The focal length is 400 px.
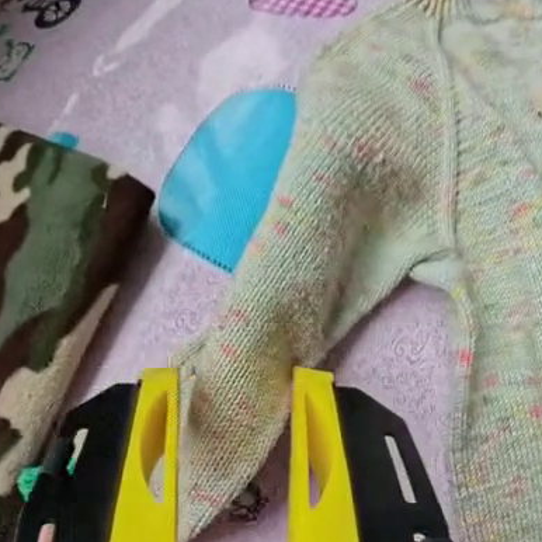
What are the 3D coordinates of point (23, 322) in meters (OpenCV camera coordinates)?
(-0.153, 0.025, 0.213)

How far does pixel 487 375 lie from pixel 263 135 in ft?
0.669

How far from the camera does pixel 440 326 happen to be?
0.219m

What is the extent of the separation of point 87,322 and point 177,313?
0.055m

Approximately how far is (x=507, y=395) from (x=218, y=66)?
297mm

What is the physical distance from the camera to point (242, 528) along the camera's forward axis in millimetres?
193

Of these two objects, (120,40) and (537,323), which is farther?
(120,40)

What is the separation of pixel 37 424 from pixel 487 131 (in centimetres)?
34.6

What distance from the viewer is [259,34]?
0.984ft

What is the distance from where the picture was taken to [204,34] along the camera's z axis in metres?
0.307

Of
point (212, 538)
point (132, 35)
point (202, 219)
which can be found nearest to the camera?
point (212, 538)

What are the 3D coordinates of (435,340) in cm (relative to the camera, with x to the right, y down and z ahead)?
(9.6, 3.6, 21.7)

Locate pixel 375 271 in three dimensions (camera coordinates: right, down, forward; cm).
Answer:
(5.8, -0.1, 22.0)

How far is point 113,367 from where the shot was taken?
0.756 ft

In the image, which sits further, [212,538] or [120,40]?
[120,40]

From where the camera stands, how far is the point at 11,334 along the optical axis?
212 mm

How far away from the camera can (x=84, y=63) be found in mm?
317

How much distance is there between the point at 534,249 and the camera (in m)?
0.217

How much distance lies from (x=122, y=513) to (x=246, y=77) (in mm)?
294

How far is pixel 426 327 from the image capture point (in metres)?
0.220

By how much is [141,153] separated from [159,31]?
0.135m

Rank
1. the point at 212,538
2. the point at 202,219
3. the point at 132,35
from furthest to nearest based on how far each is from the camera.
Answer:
the point at 132,35
the point at 202,219
the point at 212,538

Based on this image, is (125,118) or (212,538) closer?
(212,538)
